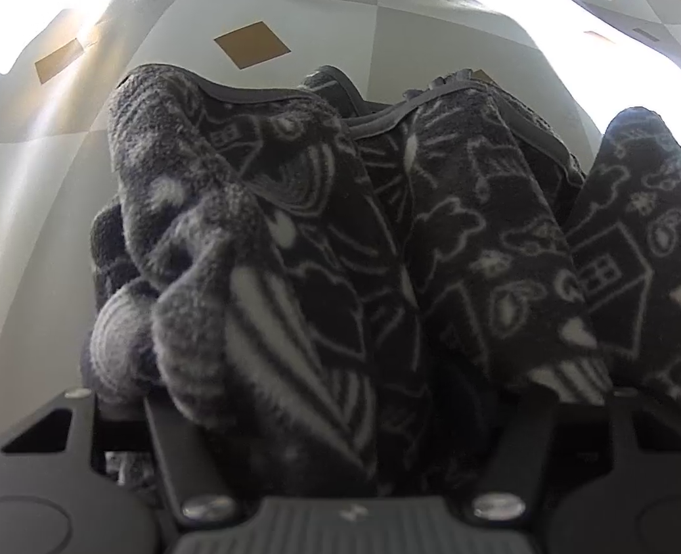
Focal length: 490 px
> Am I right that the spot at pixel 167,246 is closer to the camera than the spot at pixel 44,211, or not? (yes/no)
yes
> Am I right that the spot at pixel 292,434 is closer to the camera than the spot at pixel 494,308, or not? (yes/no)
yes
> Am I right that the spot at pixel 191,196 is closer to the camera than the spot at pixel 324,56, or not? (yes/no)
yes
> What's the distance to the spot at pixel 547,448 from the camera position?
0.075 meters from the camera.
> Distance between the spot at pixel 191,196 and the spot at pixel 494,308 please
Somewhere around 0.075 meters.
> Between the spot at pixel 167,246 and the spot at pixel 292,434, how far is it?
Just about 0.042 meters.
